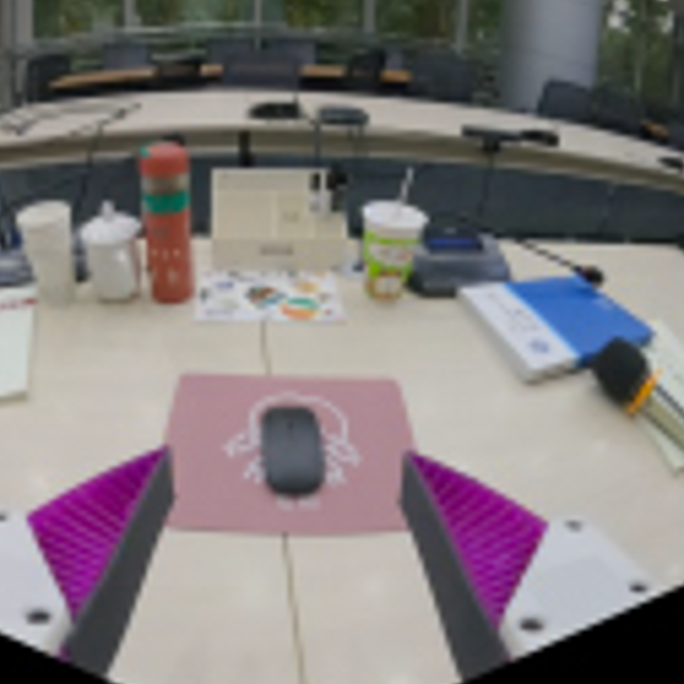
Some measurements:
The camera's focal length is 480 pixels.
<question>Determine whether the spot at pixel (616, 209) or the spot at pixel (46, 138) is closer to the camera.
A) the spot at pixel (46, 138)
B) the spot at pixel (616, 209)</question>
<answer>A</answer>
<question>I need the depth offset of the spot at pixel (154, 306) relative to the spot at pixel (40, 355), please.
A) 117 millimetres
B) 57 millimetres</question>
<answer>A</answer>
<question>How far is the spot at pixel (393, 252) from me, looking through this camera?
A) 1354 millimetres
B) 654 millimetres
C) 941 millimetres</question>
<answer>B</answer>
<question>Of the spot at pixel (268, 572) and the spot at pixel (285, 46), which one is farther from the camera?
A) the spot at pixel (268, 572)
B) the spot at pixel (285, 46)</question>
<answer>B</answer>
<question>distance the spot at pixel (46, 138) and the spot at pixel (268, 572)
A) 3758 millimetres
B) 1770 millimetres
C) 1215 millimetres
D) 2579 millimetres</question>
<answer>B</answer>
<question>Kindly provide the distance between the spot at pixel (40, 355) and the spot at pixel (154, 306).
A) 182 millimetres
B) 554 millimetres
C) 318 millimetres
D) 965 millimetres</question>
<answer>A</answer>
